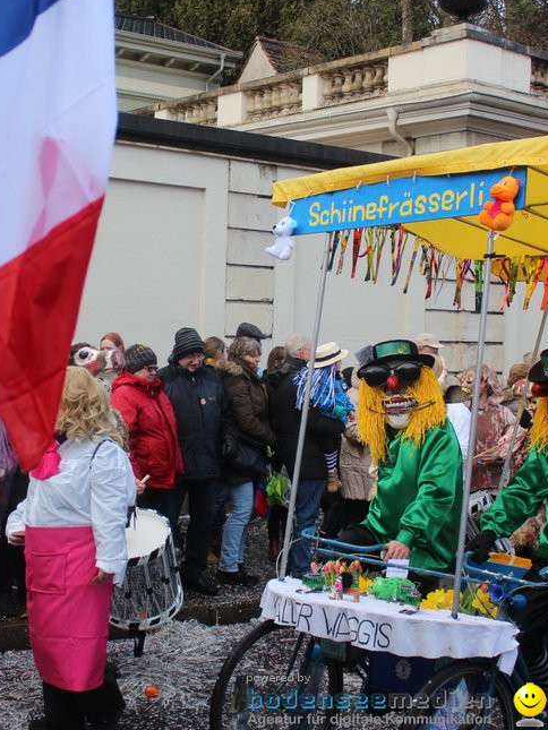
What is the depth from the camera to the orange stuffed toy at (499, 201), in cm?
489.1
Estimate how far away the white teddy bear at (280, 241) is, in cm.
575.0
